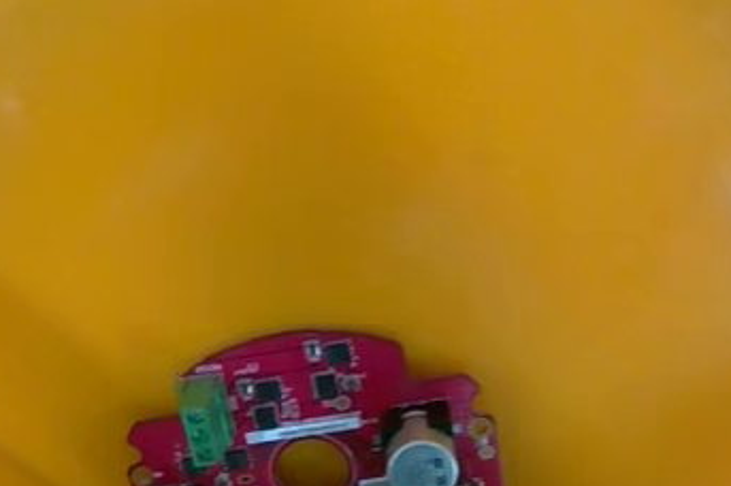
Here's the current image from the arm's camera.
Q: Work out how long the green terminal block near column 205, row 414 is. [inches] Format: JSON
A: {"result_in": 0.8}
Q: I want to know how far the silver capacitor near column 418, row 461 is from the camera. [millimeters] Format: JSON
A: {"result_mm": 186}
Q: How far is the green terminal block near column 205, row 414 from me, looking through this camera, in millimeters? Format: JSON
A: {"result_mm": 187}
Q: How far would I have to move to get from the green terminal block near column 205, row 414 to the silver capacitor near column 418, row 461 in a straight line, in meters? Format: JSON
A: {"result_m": 0.048}
